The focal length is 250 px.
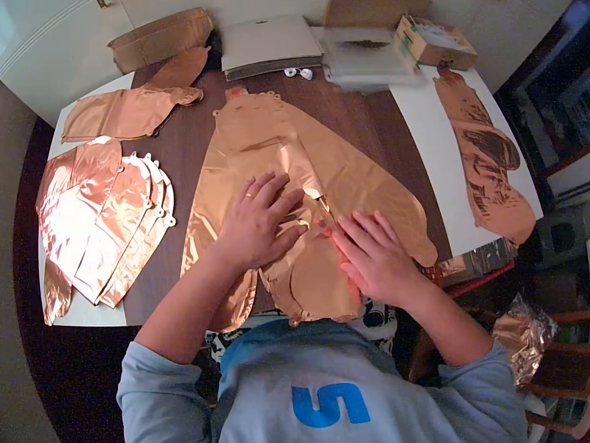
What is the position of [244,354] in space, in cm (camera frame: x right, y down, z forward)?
(-9.4, 24.6, 41.5)

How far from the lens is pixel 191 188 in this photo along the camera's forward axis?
0.385m

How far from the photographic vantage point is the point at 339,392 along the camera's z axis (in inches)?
9.14

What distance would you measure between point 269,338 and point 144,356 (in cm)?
28.1

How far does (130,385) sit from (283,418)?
0.596 ft

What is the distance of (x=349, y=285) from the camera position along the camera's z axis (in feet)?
1.141

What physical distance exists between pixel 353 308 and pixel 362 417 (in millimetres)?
164

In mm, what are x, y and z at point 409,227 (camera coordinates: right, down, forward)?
(184, 11, 377)

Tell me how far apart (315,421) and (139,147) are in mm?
509

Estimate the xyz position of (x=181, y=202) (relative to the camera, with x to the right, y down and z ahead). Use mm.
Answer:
(-183, -30, 379)

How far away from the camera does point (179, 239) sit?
1.202ft

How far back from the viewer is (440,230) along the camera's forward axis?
380 mm

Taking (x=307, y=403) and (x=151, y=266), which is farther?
(x=151, y=266)

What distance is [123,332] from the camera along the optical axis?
1.064 feet

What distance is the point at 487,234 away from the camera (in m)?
0.387

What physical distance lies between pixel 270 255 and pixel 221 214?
0.104 meters

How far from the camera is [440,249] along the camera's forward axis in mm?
371

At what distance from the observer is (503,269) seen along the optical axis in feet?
2.105

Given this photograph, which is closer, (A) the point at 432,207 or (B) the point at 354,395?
(B) the point at 354,395

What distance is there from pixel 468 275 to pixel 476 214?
16.51 inches
